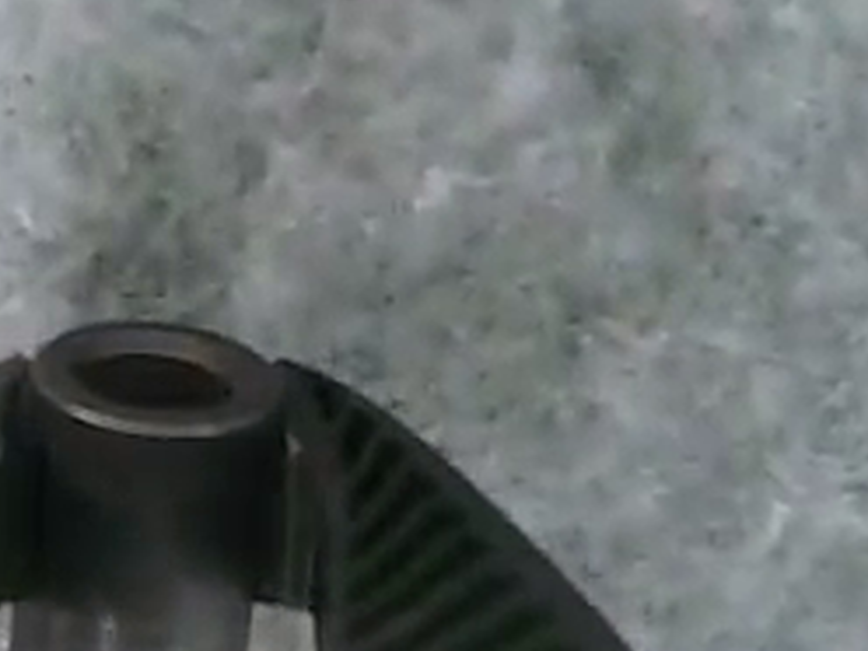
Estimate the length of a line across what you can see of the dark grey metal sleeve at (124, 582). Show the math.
True size ≈ 1.6 cm
Opposite edges: (37, 579), (254, 587)
Size in pixels = sqrt((254 - 37)^2 + (587 - 579)^2) = 217 px
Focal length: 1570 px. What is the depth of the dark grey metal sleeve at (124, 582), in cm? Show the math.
Depth = focal length * true size / size in pixels = 1570 * 1.6 / 217 = 11.6 cm
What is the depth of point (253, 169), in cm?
13.3
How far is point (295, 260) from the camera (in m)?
0.134
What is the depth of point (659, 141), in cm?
13.2
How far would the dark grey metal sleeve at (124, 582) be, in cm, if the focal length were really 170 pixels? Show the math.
Depth = focal length * true size / size in pixels = 170 * 1.6 / 217 = 1.3 cm
